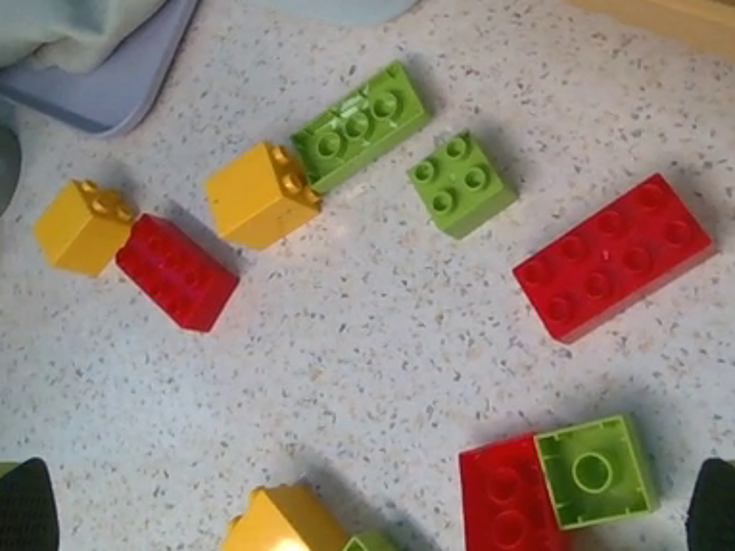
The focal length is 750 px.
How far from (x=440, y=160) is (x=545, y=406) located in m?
0.105

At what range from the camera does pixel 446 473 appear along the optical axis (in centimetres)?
30.4

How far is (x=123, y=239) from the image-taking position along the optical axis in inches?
16.19

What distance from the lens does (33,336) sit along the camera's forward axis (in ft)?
1.447

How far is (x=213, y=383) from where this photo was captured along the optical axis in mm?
369

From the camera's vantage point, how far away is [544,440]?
265 mm

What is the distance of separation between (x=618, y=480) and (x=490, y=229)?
0.358 feet

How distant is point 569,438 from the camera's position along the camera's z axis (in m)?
0.265

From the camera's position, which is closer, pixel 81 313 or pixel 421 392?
pixel 421 392

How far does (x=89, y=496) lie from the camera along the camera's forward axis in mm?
397

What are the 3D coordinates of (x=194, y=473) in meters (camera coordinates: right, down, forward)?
(-0.083, 0.094, 0.365)

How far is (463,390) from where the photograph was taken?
30.6cm

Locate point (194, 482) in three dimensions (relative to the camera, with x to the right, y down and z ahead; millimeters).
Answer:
(-82, 98, 364)

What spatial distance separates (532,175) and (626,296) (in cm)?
6.9

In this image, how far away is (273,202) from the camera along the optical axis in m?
0.329

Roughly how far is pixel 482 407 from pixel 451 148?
10.4cm

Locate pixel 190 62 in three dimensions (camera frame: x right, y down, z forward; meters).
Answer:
(-0.100, -0.121, 0.417)

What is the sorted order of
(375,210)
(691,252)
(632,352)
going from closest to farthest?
(691,252) < (632,352) < (375,210)

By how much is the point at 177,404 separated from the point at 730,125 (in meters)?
0.278

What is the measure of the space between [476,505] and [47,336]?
280mm

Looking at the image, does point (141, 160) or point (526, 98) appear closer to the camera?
point (526, 98)

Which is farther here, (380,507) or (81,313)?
(81,313)

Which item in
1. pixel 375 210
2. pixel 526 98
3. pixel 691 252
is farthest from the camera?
pixel 375 210
